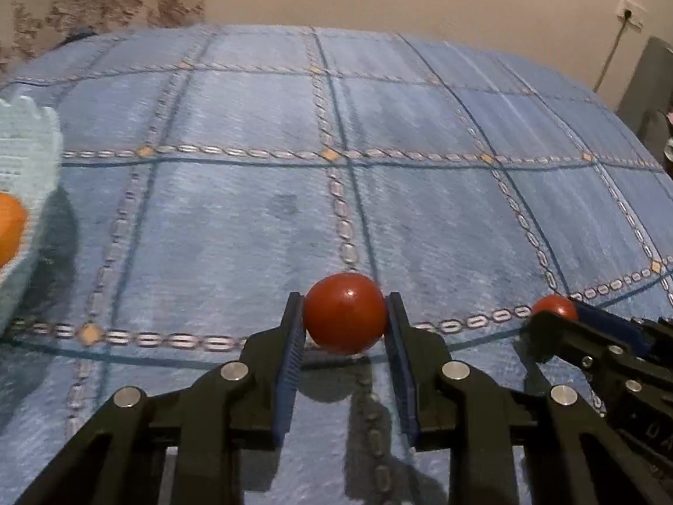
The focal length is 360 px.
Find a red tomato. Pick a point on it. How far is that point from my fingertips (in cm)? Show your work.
Where the fingertips would meet: at (342, 308), depth ≈ 13.1 cm
Red tomato: at (344, 310), depth ≈ 10.7 cm
Ahead = object depth - fingertip depth = 10.7 - 13.1 = -2.4 cm
Right of the fingertips ≈ 0.1 cm
Down from the fingertips ≈ -0.6 cm
Total distance = √(ahead² + right² + down²) = √((-2.4)² + 0.1² + (-0.6)²) = 2.5 cm
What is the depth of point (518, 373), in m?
0.152
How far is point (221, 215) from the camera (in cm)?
19.2
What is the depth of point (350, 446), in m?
0.123
